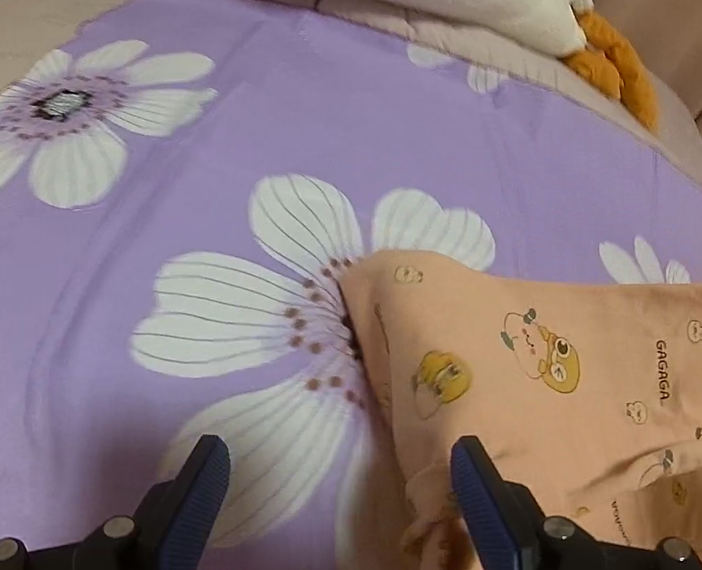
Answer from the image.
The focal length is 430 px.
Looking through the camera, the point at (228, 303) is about 20.2 cm away.
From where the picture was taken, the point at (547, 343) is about 18.5 cm away.
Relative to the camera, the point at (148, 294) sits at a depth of 19.0 cm.
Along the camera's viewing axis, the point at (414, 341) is 17.5 cm out.
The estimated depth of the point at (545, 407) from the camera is 16.6 cm.
